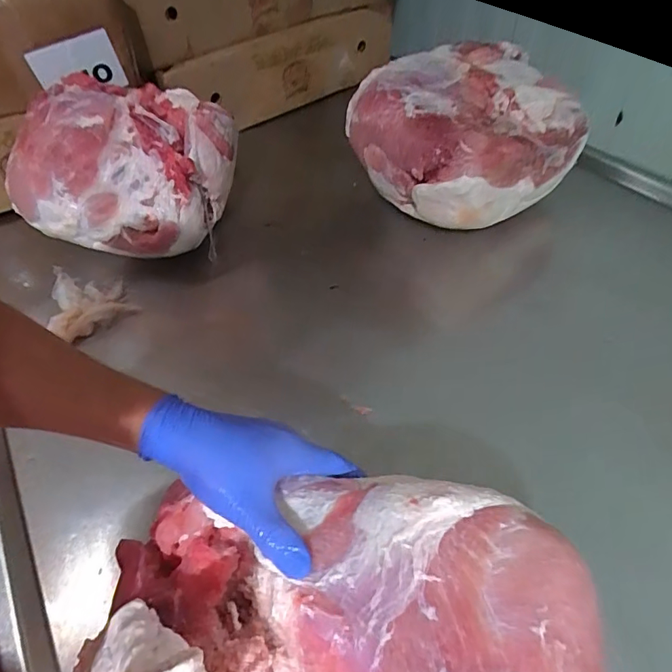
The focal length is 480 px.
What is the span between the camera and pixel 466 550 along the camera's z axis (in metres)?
0.32

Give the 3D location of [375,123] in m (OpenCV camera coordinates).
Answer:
(0.060, -0.327, 0.740)

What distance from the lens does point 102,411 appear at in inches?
13.55

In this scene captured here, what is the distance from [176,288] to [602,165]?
0.74 metres

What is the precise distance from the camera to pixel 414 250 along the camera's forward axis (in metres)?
0.84

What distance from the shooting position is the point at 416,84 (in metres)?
0.73

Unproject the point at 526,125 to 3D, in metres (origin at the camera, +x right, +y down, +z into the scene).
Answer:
(0.272, -0.300, 0.685)

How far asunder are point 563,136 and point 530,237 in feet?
0.61

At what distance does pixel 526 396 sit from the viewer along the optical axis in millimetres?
989

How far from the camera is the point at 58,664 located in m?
0.47

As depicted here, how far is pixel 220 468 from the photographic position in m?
0.34

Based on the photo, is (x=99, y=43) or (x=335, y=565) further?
(x=99, y=43)

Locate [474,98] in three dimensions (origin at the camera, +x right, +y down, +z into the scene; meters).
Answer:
(0.206, -0.353, 0.712)

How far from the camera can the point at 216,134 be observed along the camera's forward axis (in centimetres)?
76.4

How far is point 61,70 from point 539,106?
2.542ft

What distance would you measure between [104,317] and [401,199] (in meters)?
0.50

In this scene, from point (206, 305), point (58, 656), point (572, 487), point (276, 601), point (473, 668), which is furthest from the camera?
point (572, 487)

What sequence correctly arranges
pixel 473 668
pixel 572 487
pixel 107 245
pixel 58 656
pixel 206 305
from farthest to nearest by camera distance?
pixel 572 487 > pixel 206 305 > pixel 107 245 > pixel 58 656 > pixel 473 668

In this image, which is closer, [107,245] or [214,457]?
[214,457]

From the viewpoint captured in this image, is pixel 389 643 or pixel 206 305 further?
pixel 206 305

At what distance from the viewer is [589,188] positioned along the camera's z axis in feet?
2.63

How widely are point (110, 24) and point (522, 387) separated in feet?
3.28

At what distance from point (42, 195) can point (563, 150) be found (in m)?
0.79
